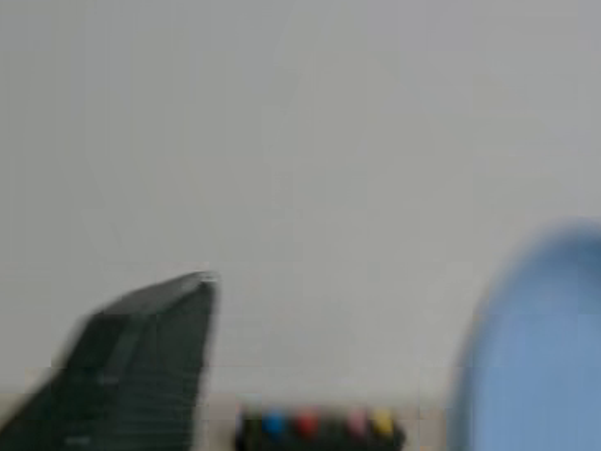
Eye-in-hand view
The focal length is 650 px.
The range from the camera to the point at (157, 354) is 7.9 centimetres.
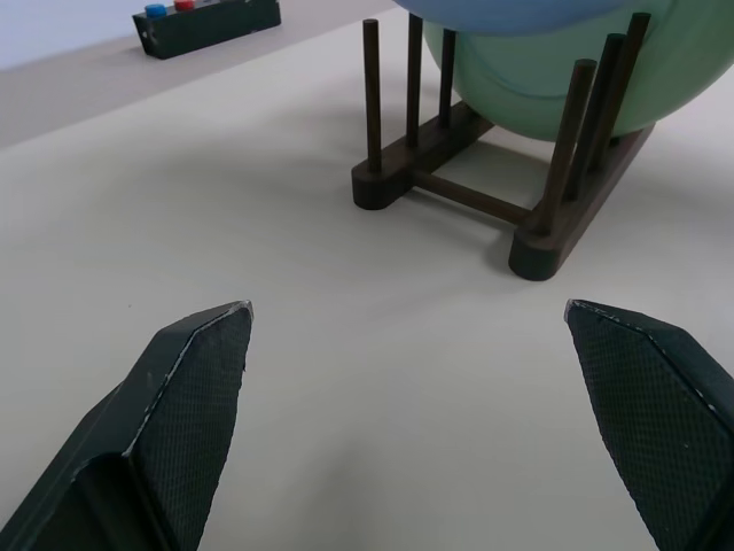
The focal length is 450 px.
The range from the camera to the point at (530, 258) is 20.8 centimetres.
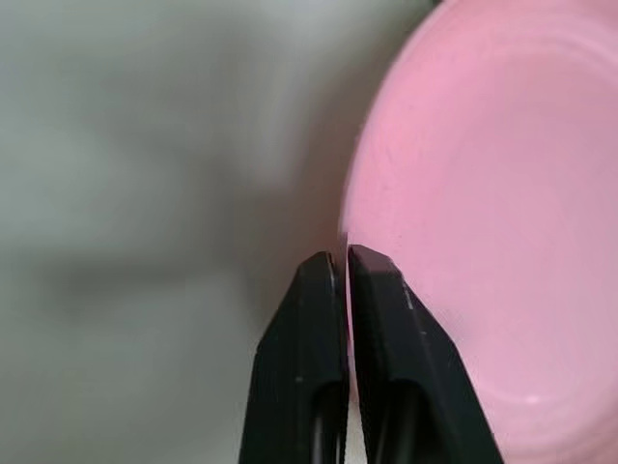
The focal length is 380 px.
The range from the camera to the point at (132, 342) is 10.1 centimetres.
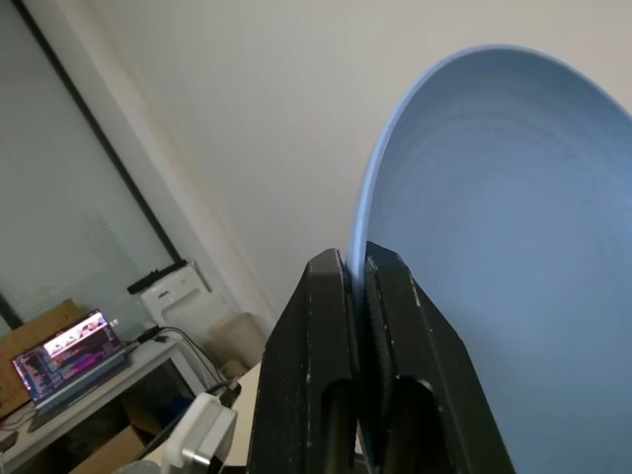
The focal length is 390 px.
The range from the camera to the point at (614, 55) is 48.8 centimetres.
